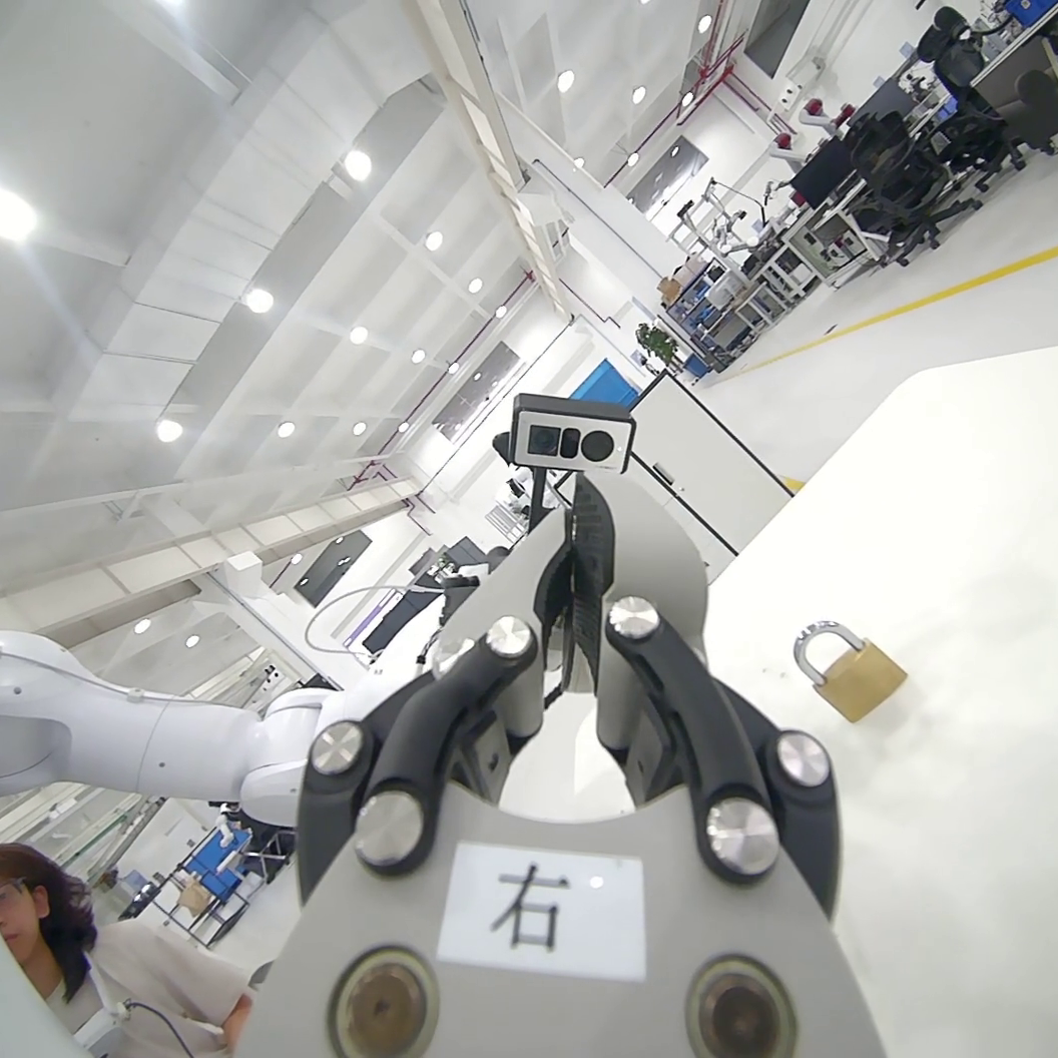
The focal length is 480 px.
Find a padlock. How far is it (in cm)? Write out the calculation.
Pixel: (864, 677)
Edges: (818, 694), (866, 640)
Apparent size = √((866 - 818)² + (694 - 640)²) = 72 px
Actual size ≈ 4.2 cm
Depth = focal length × actual size / apparent size = 480 × 4.2 / 72 = 28.0 cm
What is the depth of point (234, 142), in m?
2.682
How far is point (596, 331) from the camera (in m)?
6.257
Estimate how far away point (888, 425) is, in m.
0.500
